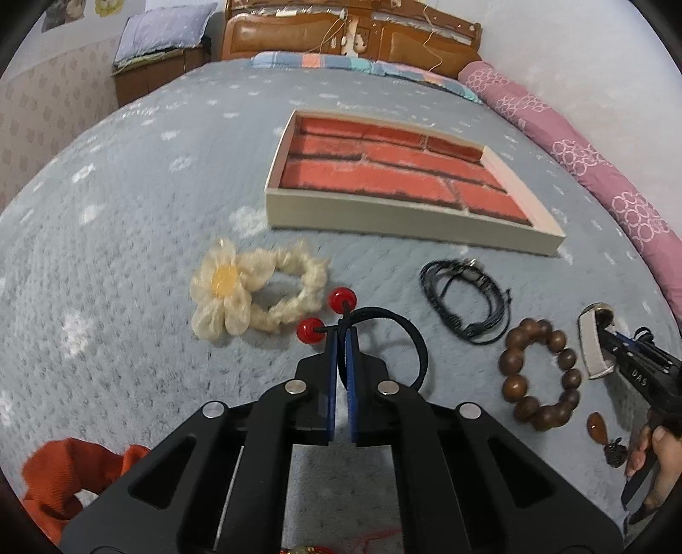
In camera coordinates, the surface at column 151, row 290 has a depth of 6 in.
Of the surface at column 231, row 301 and the surface at column 361, row 148, the more remote from the camera is the surface at column 361, row 148.
Of the surface at column 336, row 76 and the surface at column 205, row 215, the camera is farther from the surface at column 336, row 76.
The picture puts the surface at column 336, row 62 at a depth of 40 in.
The surface at column 380, row 356 appears at a camera distance of 6 in.
